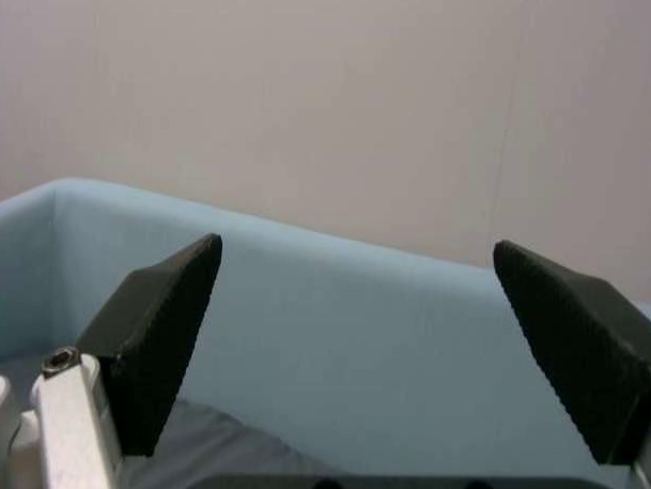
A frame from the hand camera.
Q: Depth check: which is nearer the camera, the surface at [523, 277] or the surface at [520, 63]?
A: Of the surface at [520, 63] and the surface at [523, 277], the one nearer the lens is the surface at [523, 277].
Q: Does the surface at [570, 60] appear deeper in the image than the surface at [151, 157]?
A: no
Q: The surface at [376, 270]: more than 0.19 meters from the lens or not?
A: yes
Q: what's the real distance the surface at [523, 277] to the surface at [376, 270]
A: Measured in 3D, the distance from the surface at [523, 277] to the surface at [376, 270] is 0.303 meters.
Q: For this image, determine the depth of the surface at [543, 180].
A: The camera is separated from the surface at [543, 180] by 0.437 meters.
Q: Work out how far the surface at [371, 392] is from the camera's viewpoint.
A: The range from the camera to the surface at [371, 392] is 0.407 meters.
